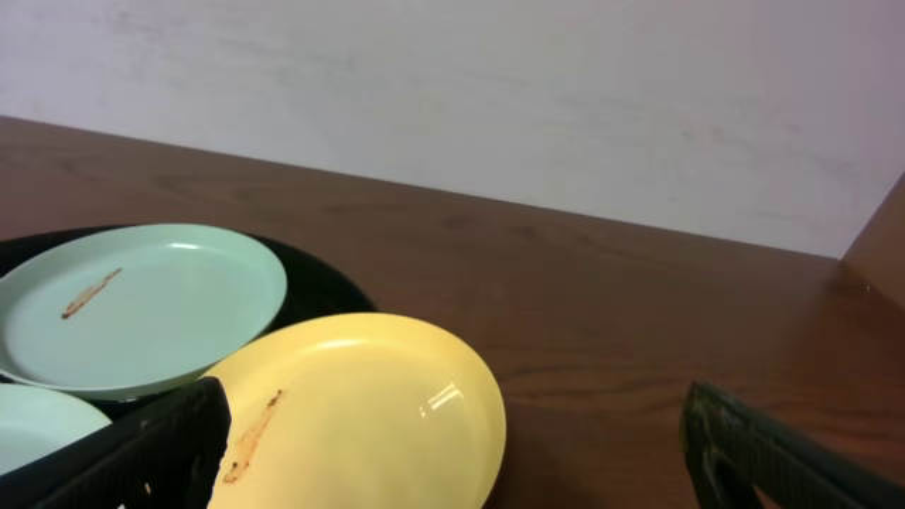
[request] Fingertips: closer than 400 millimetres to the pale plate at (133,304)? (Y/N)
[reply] Y
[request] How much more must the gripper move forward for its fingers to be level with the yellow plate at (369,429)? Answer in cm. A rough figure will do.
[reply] 13 centimetres
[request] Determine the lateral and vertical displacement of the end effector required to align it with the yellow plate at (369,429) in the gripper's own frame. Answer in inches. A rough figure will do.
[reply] 2 inches to the left, then 5 inches down
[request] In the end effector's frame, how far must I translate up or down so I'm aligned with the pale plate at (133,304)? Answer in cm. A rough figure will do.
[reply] 10 centimetres down
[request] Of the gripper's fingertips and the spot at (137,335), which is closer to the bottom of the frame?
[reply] the gripper's fingertips
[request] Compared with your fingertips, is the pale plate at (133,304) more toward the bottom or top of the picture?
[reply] top
